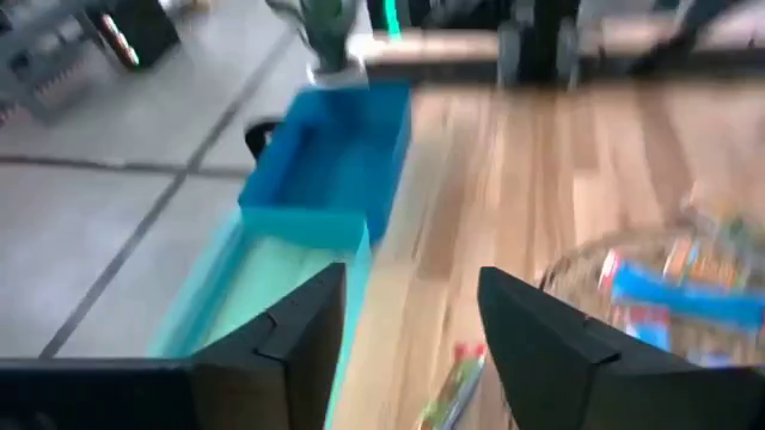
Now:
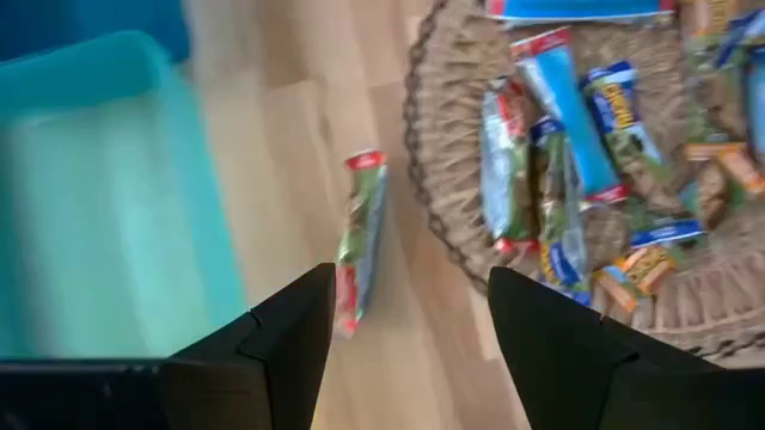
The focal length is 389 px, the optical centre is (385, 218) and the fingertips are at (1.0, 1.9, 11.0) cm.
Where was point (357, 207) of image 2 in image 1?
[452, 380]
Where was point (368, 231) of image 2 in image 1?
[454, 403]
